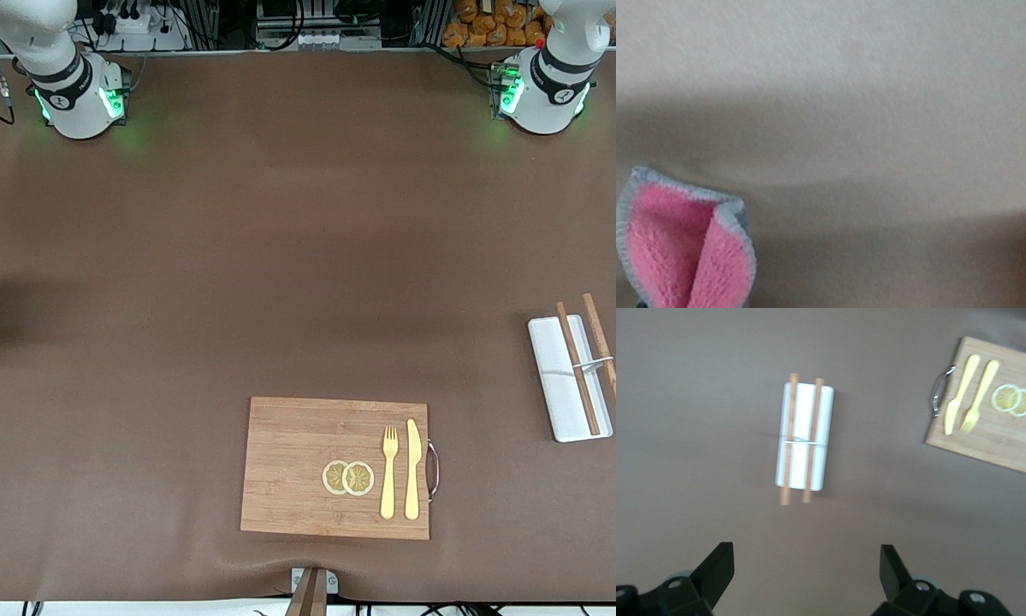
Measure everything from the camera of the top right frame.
Input: How do the cloth @ 680,294 and the spot at pixel 952,245 compare, which is closer to the camera?
Output: the cloth @ 680,294
Input: Can you tell how far the spot at pixel 625,215 is from the camera? No need to be exact. Write numbers in words.
Output: seven inches
Input: distance from camera to the spot at pixel 698,108? No need to be exact. Write numbers in words.
Output: nine inches
Input: Is the spot at pixel 680,104 less than 14 inches out from the lens? Return a boolean.
Output: true
Input: Give the depth of the spot at pixel 764,261 relative to the camera. No need to be exact. Write numbers in words.
Output: nine inches
Input: the depth at the spot at pixel 817,46? No need to be exact. Write numbers in words.
Output: nine inches
Input: Distance between the cloth @ 680,294 and the spot at pixel 680,104 please
No need to be exact. Write numbers in words.
Output: four inches
